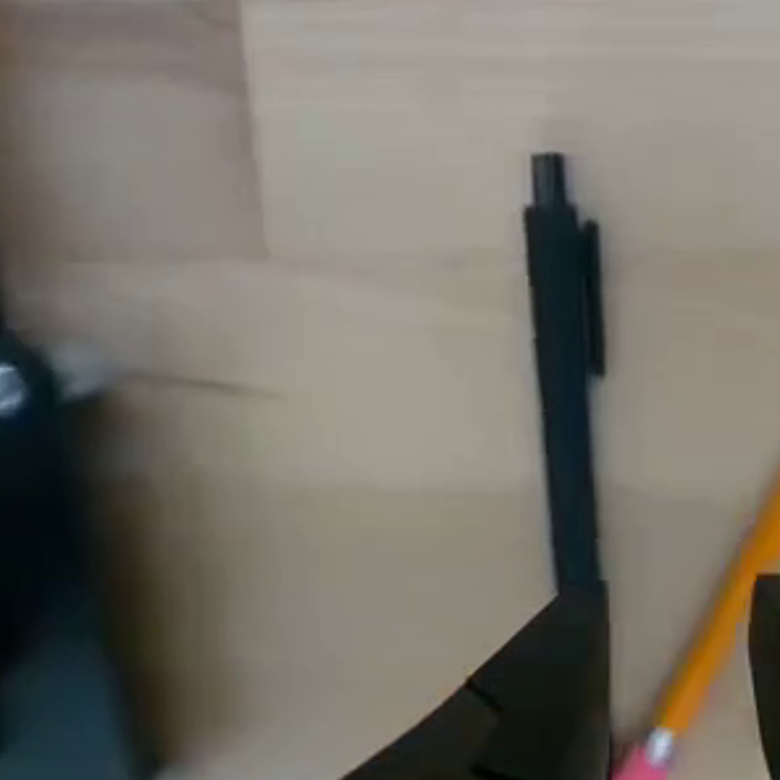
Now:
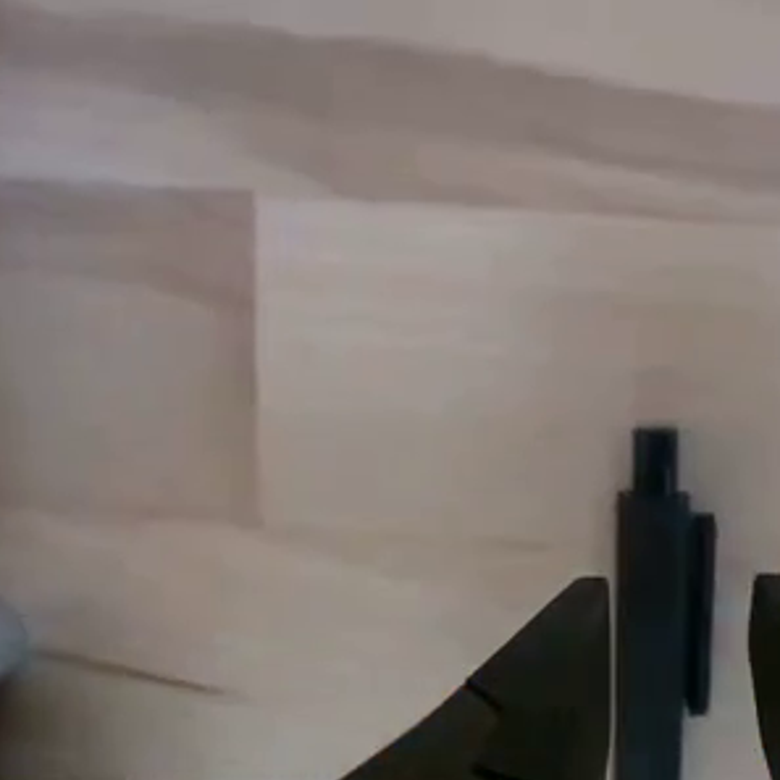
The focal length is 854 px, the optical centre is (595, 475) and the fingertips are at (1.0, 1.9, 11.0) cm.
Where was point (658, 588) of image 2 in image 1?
[559, 277]
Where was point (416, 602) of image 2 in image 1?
[393, 308]
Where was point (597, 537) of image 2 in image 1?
[514, 244]
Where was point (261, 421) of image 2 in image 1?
[261, 177]
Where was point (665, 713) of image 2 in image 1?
[574, 384]
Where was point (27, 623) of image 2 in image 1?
[114, 351]
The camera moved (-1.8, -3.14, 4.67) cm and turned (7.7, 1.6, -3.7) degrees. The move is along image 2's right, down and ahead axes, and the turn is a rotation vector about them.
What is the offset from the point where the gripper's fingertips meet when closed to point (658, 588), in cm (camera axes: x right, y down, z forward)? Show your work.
In image 1: (559, 277)
Lens distortion: small
Corrected for the turn = (559, 277) rotated by (-7.7, -1.6, 3.7) degrees = (545, 392)
Parallax in y = 392 - 588 = -196 px
Pixels from centre = 392 - 475 = -83 px
Depth = (focal length * move down - pixels from centre * move ahead) / parallax = (854 * (-3.14) - (-83) * 4.67) / (-196) = (-2681.56 - (-387.61)) / (-196) = -2293.95 / (-196) = 11.7 cm
Right of the camera = (x - centre x) * depth / focal length = (658 - 595) * 11.7 / 854 = 0.9 cm
Down from the camera = (y - centre y) * depth / focal length = (588 - 475) * 11.7 / 854 = 1.5 cm
From the fingertips = (right, down, depth) - fingertips = (0.9, 1.5, 11.7) - (1.0, 1.9, 11.0) = (-0.1, -0.4, 0.7) cm
Between the fingers? maybe
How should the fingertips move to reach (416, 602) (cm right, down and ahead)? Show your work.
In image 1: (393, 308)
Lens distortion: small
Corrected for the turn = (393, 308) rotated by (-7.7, -1.6, 3.7) degrees = (379, 411)
Parallax in y = 411 - 602 = -191 px
Pixels from centre = 411 - 475 = -64 px
Depth = (focal length * move down - pixels from centre * move ahead) / parallax = (854 * (-3.14) - (-64) * 4.67) / (-191) = (-2681.56 - (-298.88)) / (-191) = -2382.68 / (-191) = 12.5 cm
Right of the camera = (x - centre x) * depth / focal length = (416 - 595) * 12.5 / 854 = -2.6 cm
Down from the camera = (y - centre y) * depth / focal length = (602 - 475) * 12.5 / 854 = 1.9 cm
From the fingertips = (right, down, depth) - fingertips = (-2.6, 1.9, 12.5) - (1.0, 1.9, 11.0) = (-3.6, 0.0, 1.5) cm
Between the fingers? maybe
